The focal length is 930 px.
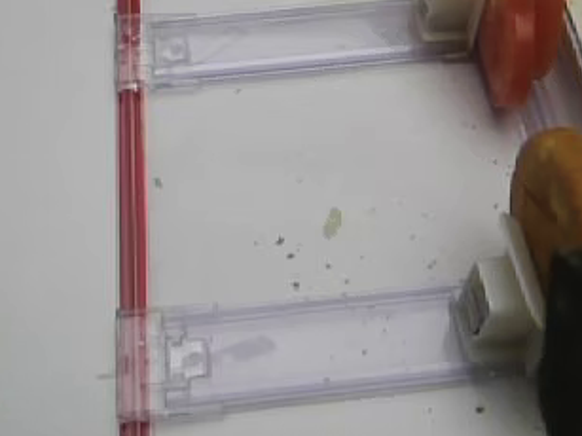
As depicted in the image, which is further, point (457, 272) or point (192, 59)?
point (192, 59)

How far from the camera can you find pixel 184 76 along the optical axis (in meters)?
0.393

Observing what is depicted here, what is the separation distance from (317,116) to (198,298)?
9.2 cm

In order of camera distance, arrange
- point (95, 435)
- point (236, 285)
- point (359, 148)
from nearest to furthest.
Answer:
1. point (95, 435)
2. point (236, 285)
3. point (359, 148)

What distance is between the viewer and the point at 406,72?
15.49 inches

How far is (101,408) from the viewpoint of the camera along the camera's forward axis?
0.330m

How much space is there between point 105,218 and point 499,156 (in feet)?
0.519

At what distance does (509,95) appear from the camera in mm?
355

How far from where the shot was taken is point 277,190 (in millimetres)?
368

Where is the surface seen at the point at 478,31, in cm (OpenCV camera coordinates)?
(7.6, -7.6, 37.4)

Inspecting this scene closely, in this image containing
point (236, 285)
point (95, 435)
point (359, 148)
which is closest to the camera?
point (95, 435)

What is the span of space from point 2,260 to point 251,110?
0.115 metres

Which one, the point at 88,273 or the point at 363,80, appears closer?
the point at 88,273

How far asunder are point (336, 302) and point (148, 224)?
0.078m

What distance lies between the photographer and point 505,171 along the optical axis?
372 millimetres

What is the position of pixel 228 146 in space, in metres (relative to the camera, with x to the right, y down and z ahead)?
(-0.025, -0.029, 0.377)

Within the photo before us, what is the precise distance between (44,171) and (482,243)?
17.4cm

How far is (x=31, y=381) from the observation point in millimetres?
334

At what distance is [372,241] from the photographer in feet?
1.175

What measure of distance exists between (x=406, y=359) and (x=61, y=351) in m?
0.123

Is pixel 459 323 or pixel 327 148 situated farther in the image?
pixel 327 148

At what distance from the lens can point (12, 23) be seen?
1.330 feet

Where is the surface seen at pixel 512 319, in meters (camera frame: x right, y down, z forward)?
(0.070, 0.031, 0.302)
